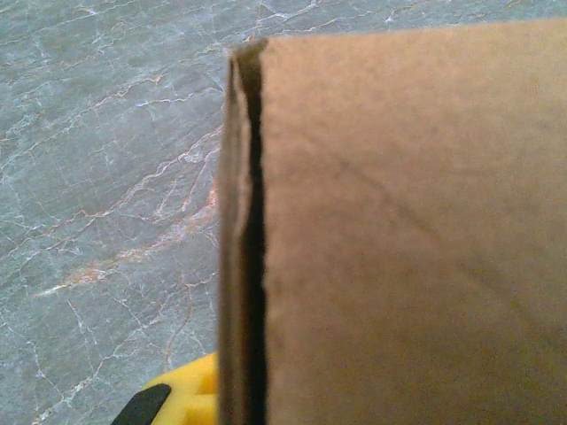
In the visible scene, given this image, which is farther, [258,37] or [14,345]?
[258,37]

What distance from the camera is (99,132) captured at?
0.209m

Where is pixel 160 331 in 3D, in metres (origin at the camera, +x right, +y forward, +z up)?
(-0.054, 0.157, -0.054)

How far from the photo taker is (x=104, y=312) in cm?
16.3

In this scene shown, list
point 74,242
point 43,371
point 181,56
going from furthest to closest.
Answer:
point 181,56 > point 74,242 > point 43,371

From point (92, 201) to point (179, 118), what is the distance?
0.227ft

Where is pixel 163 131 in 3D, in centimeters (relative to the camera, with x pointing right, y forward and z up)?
(-6.9, 20.7, 4.9)

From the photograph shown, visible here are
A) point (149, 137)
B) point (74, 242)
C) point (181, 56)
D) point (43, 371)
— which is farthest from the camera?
point (181, 56)

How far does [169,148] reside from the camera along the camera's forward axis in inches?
7.90

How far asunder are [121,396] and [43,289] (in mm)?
67

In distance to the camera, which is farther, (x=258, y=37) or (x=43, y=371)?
(x=258, y=37)

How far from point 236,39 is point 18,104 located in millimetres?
148

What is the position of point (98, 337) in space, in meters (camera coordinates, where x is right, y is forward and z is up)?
(-0.082, 0.158, -0.057)

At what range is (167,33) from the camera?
24.4cm

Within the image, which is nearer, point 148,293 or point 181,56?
point 148,293

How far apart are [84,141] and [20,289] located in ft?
0.295

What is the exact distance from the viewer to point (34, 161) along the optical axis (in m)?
0.203

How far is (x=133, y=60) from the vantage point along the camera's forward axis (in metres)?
0.234

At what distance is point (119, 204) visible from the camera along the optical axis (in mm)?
187

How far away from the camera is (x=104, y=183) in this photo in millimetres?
193

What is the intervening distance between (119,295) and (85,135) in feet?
0.345

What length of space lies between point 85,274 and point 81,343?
33 millimetres

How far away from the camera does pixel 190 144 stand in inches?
7.92
